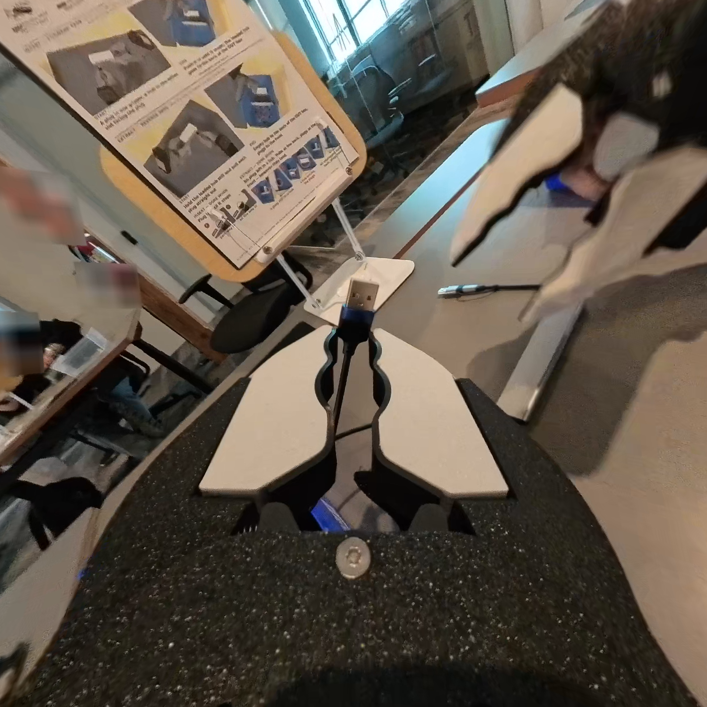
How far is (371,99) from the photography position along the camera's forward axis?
3.06 meters

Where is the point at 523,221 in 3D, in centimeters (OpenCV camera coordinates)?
(24.2, -18.9, 42.3)

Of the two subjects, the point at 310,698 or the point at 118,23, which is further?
the point at 118,23

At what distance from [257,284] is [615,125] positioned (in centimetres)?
178.1

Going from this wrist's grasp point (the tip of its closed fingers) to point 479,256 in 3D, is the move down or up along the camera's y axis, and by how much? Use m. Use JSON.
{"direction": "up", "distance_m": 0.131}

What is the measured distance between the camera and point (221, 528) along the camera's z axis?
0.06 metres

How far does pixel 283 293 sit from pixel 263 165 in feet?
3.35

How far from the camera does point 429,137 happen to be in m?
3.26

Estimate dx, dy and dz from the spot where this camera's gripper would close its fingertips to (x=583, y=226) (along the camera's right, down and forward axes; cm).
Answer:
(27.7, -14.2, 21.2)

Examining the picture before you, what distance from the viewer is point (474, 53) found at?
3152 mm

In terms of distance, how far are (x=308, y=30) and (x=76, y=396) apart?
5.97 m

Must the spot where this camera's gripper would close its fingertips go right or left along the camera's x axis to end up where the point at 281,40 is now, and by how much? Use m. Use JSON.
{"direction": "left", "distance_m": 0.106}

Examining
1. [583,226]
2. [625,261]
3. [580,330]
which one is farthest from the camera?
[583,226]

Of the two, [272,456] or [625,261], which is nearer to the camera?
[272,456]

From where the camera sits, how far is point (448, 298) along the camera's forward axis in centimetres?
40.5

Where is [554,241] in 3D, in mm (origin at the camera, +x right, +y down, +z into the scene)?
(248, -138, 365)

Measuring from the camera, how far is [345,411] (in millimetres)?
376

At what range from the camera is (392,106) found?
3.04m

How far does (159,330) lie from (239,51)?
3.70 metres

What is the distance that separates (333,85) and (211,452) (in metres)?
4.31

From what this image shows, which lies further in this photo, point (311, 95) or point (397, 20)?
point (397, 20)

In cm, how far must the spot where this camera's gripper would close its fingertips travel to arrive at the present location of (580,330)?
25.0

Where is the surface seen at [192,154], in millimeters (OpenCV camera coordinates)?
(-218, -269, 400)

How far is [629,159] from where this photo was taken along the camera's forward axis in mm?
147

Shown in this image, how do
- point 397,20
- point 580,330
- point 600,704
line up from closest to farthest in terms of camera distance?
1. point 600,704
2. point 580,330
3. point 397,20

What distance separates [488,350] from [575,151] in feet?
0.66

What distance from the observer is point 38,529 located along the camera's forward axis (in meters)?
1.79
